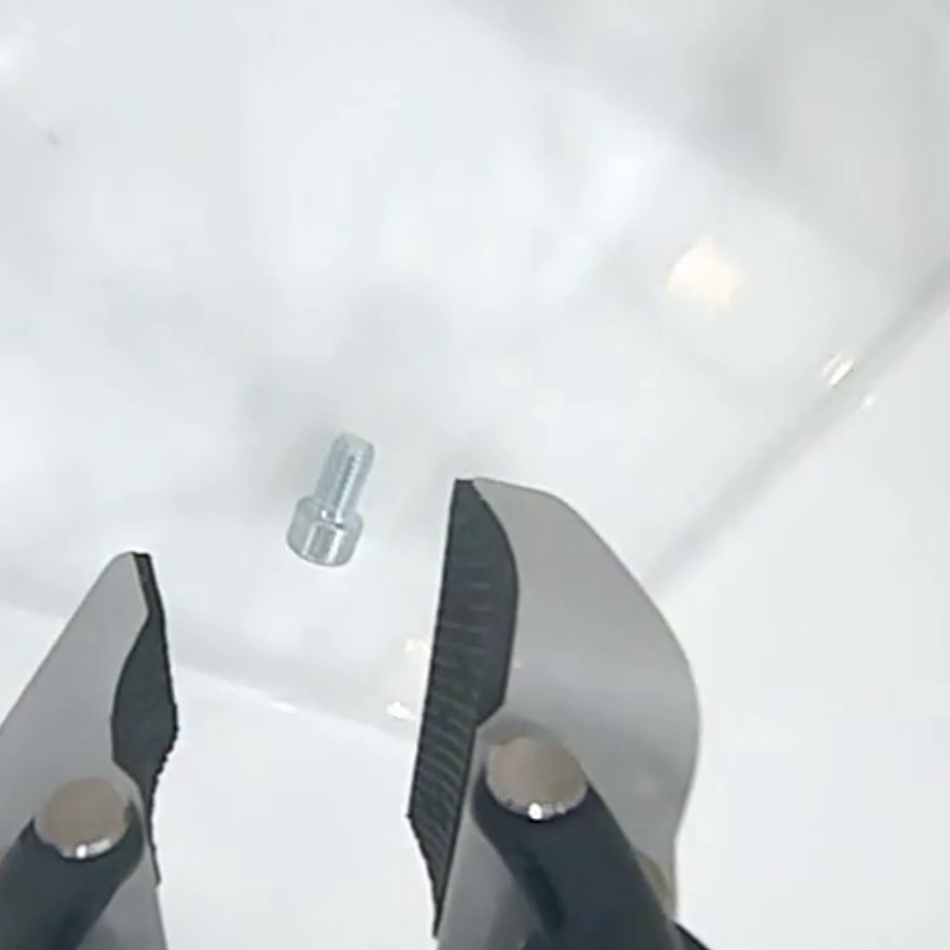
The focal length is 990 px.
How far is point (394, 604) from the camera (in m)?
0.210
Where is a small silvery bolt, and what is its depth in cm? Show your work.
Pixel: (327, 522)
Opposite edges: (312, 562), (358, 437)
Apparent size = sqrt((358 - 312)**2 + (562 - 437)**2) = 133 px
True size ~ 2.5 cm
Depth = focal length * true size / apparent size = 990 * 2.5 / 133 = 18.6 cm
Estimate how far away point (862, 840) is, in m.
0.274
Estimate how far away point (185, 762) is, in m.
0.237
